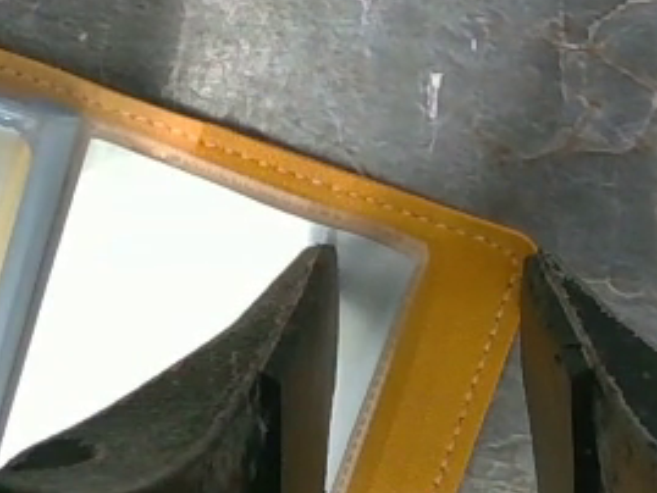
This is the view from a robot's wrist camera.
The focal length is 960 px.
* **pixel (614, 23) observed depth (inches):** 6
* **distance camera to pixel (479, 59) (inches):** 6
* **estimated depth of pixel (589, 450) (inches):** 3
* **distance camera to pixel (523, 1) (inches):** 6
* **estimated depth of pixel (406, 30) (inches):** 6
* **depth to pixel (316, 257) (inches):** 6
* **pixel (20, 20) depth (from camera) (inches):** 6
